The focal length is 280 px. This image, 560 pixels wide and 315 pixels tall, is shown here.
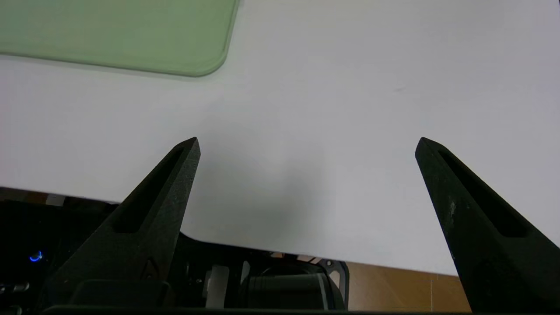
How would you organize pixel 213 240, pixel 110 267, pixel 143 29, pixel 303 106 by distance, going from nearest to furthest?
pixel 110 267 < pixel 213 240 < pixel 303 106 < pixel 143 29

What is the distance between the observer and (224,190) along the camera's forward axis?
0.277m

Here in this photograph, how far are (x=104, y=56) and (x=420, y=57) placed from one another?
14.09 inches

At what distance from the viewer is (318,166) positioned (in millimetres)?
285

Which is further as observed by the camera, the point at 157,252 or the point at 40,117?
the point at 40,117

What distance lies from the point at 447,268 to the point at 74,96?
0.414 metres

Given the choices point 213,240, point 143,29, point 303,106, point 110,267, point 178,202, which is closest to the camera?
point 110,267

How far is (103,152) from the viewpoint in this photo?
0.287 m

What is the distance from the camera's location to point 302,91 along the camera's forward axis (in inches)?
12.16

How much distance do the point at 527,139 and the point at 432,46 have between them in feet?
0.468

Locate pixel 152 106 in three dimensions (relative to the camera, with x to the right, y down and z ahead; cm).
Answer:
(-13.8, -5.6, 30.1)

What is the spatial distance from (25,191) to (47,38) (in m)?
0.174

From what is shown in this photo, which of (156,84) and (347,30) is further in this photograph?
(347,30)

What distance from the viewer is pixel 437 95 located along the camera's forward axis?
310 mm

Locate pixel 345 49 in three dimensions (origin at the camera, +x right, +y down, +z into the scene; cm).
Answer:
(7.2, -12.6, 32.5)

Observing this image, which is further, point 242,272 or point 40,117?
point 40,117

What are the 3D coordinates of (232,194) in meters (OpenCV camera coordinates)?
(-0.048, 0.035, 0.276)

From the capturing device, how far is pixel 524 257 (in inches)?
2.59

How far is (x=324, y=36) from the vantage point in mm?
330

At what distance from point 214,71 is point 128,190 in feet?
0.501

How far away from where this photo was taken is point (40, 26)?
326 millimetres

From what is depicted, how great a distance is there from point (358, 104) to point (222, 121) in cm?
14.6

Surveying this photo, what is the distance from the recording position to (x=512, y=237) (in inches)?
2.94
